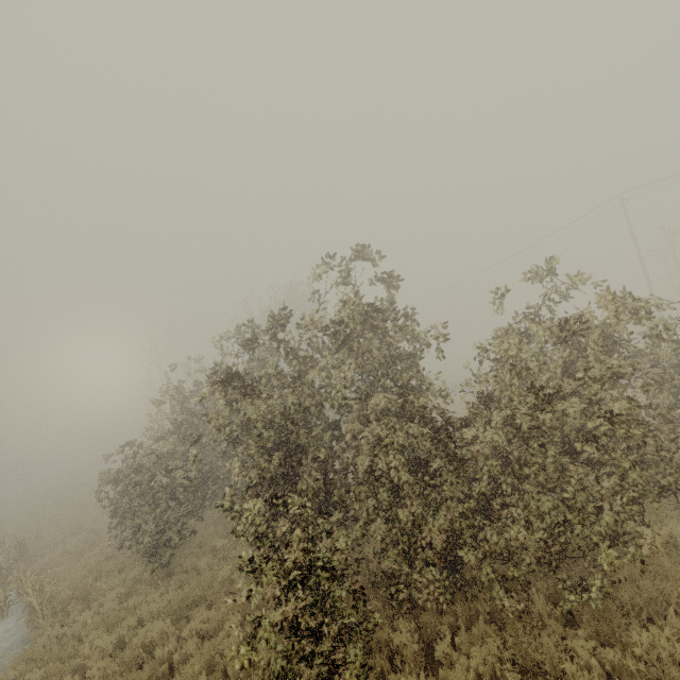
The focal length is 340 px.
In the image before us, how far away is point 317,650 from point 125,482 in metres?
10.1

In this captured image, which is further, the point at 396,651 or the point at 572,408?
the point at 396,651

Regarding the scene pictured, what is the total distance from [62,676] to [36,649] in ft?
4.29

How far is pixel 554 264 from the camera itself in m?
6.71

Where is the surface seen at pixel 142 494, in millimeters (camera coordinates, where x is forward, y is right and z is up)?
(12148, -7042, -5524)

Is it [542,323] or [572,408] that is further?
[542,323]

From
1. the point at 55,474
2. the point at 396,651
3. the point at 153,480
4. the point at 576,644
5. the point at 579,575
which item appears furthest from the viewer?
the point at 55,474

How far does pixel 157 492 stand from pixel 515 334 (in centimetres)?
1258

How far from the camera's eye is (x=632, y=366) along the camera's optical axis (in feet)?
18.6

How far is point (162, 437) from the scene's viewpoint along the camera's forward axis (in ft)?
42.3

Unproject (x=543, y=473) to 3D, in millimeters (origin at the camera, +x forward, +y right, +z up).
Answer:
(6094, 3647, -2390)

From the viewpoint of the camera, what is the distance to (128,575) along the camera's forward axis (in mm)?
11367

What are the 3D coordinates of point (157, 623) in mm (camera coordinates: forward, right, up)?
(8195, -4392, -6825)

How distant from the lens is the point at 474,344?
8.00 m

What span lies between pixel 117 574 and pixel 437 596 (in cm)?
1142

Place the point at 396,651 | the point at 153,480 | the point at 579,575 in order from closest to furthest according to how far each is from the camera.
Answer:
the point at 579,575 < the point at 396,651 < the point at 153,480

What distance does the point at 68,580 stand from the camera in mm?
12031

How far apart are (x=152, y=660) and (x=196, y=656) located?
92 cm

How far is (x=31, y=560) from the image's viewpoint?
1568cm

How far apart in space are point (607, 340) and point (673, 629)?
440 centimetres

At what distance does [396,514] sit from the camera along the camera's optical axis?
634 cm

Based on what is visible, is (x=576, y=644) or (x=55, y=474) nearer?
(x=576, y=644)
